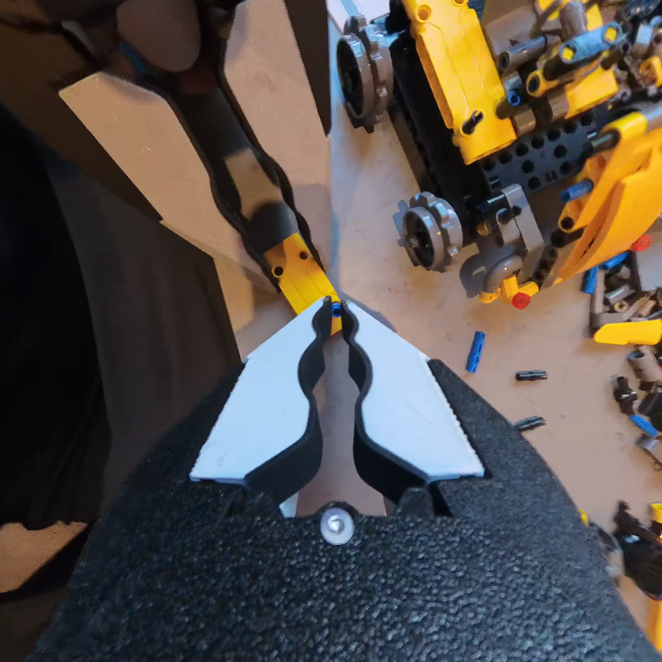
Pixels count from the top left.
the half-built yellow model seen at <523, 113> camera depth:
5.0 inches
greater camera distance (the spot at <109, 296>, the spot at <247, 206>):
The spot at <109, 296>
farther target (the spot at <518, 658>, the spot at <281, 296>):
The spot at <281, 296>
